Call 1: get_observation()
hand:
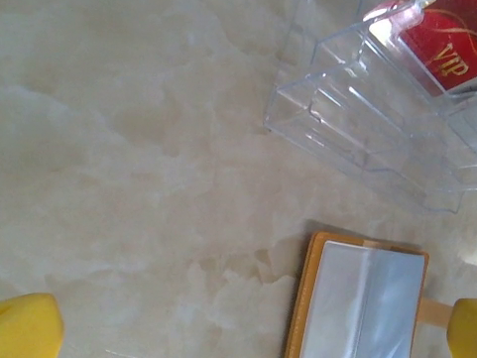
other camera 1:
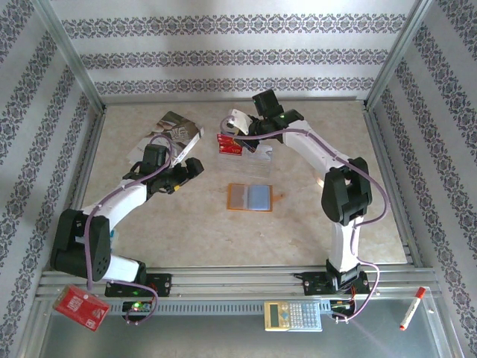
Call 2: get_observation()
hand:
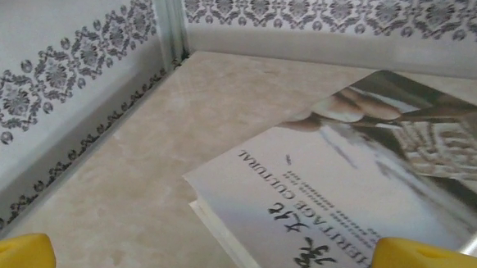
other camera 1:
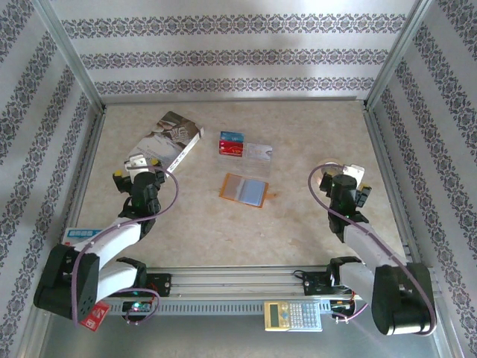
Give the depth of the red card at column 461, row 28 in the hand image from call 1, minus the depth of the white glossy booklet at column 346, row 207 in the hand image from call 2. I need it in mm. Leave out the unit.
-41
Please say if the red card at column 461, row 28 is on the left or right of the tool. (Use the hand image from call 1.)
right
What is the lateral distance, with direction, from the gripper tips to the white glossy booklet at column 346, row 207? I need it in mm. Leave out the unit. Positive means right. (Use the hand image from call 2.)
98
